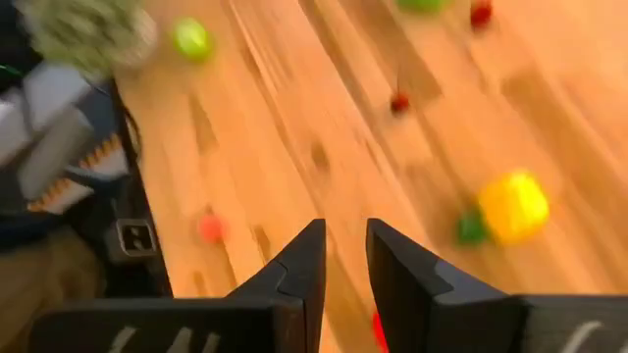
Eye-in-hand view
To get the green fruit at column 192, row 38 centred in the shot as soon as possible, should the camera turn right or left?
Left

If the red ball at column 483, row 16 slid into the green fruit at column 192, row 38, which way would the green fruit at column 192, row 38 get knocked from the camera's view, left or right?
Left

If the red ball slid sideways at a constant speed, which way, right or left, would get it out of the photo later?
Left

